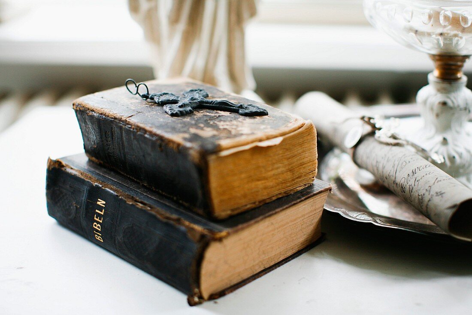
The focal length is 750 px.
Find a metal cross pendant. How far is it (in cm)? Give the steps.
Pixel: (192, 102)
Endpoints: (126, 87), (267, 113)
Apparent size = sqrt((267 - 126)^2 + (113 - 87)^2) = 143 px
True size ≈ 10.4 cm
Distance from the camera = focal length * true size / apparent size = 750 * 10.4 / 143 = 54.5 cm
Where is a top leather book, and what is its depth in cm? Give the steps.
Pixel: (199, 146)
Endpoints: (79, 123), (315, 171)
Apparent size = sqrt((315 - 79)^2 + (171 - 123)^2) = 241 px
True size ≈ 16.3 cm
Distance from the camera = focal length * true size / apparent size = 750 * 16.3 / 241 = 50.7 cm
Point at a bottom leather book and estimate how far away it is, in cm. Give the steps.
Pixel: (180, 230)
Endpoints: (48, 203), (315, 244)
Apparent size = sqrt((315 - 48)^2 + (244 - 203)^2) = 270 px
True size ≈ 18.3 cm
Distance from the camera = focal length * true size / apparent size = 750 * 18.3 / 270 = 50.8 cm
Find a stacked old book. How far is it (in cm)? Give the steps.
Pixel: (190, 188)
Endpoints: (48, 165), (322, 207)
Apparent size = sqrt((322 - 48)^2 + (207 - 165)^2) = 277 px
True size ≈ 18.8 cm
Distance from the camera = focal length * true size / apparent size = 750 * 18.8 / 277 = 50.9 cm
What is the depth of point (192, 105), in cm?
54.1
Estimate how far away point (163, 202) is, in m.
0.507
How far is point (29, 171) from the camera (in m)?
0.676
